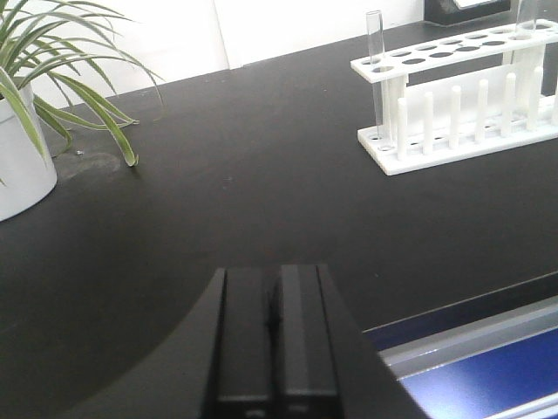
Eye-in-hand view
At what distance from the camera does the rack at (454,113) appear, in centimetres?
Roughly 43.8 centimetres from the viewpoint.
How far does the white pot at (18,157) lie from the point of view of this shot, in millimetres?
500 millimetres.
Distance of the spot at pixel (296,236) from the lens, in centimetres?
The camera is 38.7 centimetres from the spot at pixel (296,236).
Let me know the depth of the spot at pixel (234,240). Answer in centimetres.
Depth: 39.7 centimetres.
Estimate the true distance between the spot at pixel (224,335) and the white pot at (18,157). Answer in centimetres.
Somewhere around 50.2 centimetres.
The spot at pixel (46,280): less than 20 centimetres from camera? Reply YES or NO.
NO.
